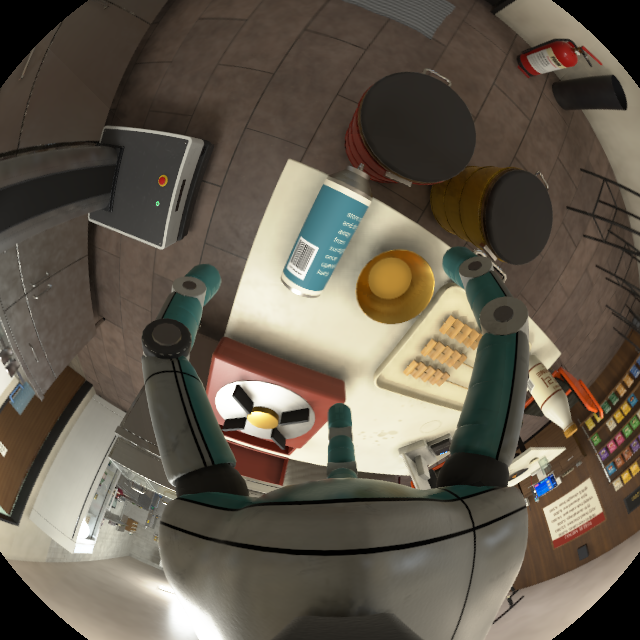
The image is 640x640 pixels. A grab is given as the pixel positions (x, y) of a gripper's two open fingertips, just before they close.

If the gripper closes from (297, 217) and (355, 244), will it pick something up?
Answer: Yes

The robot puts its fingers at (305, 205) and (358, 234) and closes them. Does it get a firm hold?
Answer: Yes

